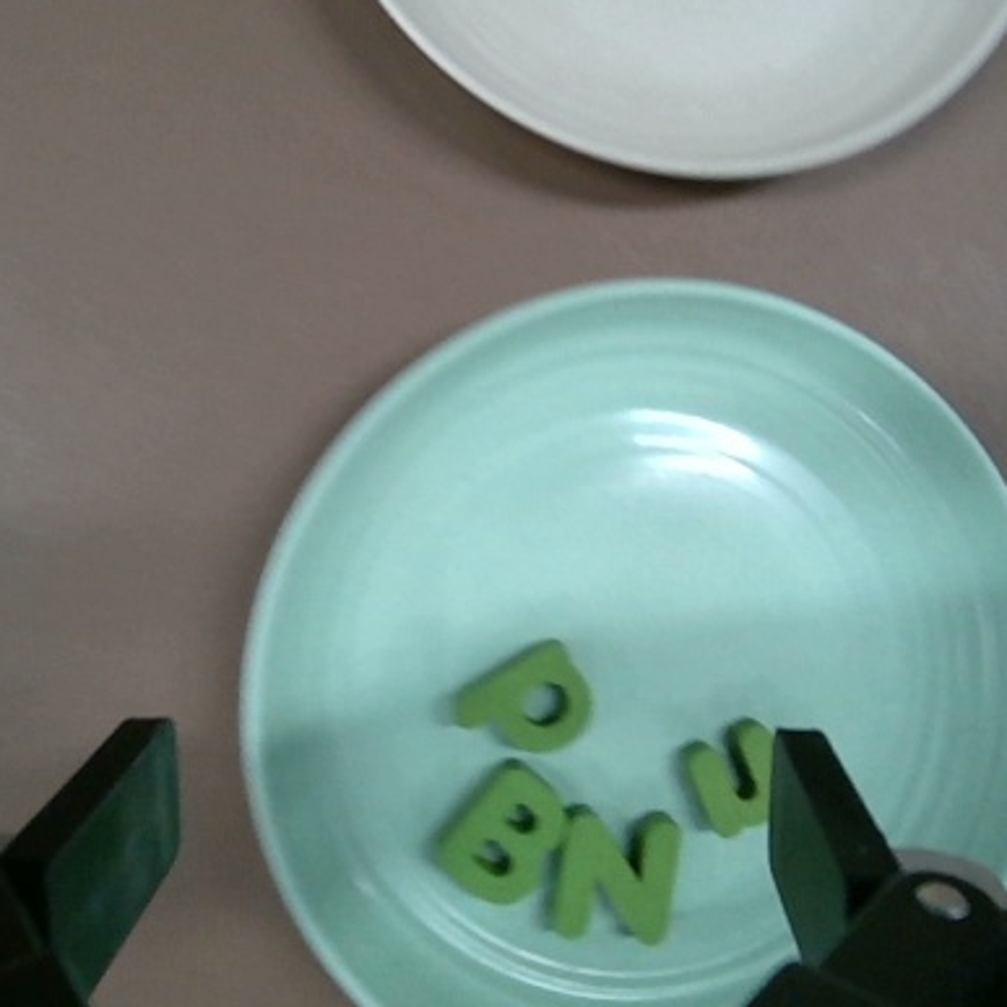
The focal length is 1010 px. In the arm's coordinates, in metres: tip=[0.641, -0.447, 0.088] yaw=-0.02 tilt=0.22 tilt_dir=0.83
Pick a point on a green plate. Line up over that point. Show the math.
Green plate: at (677, 480)
Where the gripper would land: (448, 671)
Offset right in the picture ≈ 0.060 m
Offset up in the picture ≈ 0.046 m
Picture right, in the arm's axes = (cos(yaw), sin(yaw)) = (cos(-0.02), sin(-0.02)) = (1.000, -0.020)
Picture up, in the arm's axes = (-sin(yaw), cos(yaw)) = (0.020, 1.000)
Move = offset right · picture right + offset up · picture up = 0.060 · (1.000, -0.020) + 0.046 · (0.020, 1.000) = (0.061, 0.045) m
Target = tip + move = (0.641, -0.447) + (0.061, 0.045) = (0.702, -0.402) m
Distance to move = √(0.061² + 0.045²) = 0.076 m
Already lined up (within 0.02 m)? 0.076 ≥ 0.02, so no
